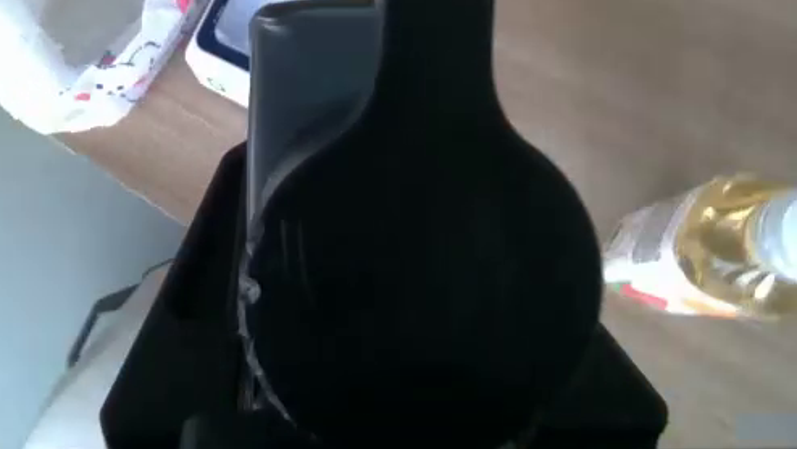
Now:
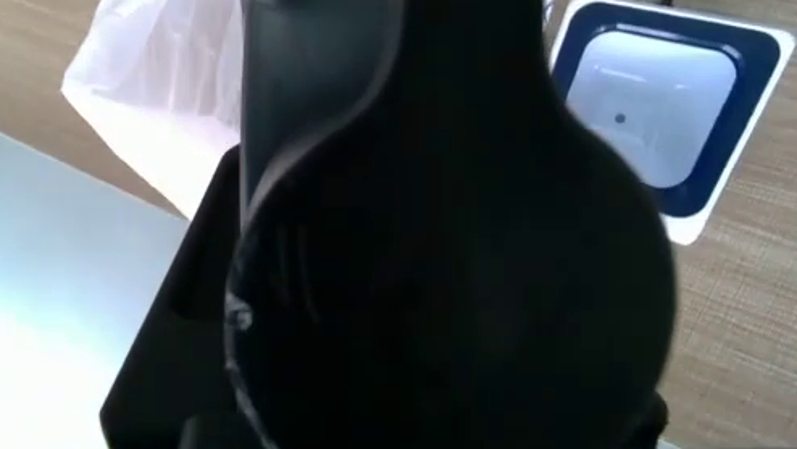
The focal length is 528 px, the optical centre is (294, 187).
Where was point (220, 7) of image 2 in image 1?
out of view
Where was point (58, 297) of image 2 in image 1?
out of view
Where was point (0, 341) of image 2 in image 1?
out of view
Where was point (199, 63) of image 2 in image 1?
out of view
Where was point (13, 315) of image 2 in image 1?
out of view
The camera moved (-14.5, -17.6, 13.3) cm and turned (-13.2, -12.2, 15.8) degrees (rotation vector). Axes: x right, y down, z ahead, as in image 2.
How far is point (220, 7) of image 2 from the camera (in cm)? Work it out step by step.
In image 1: out of view, so can't triangulate
Depth ~ 37.0 cm
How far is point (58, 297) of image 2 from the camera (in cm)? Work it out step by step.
In image 1: out of view, so can't triangulate
Depth ~ 153.1 cm
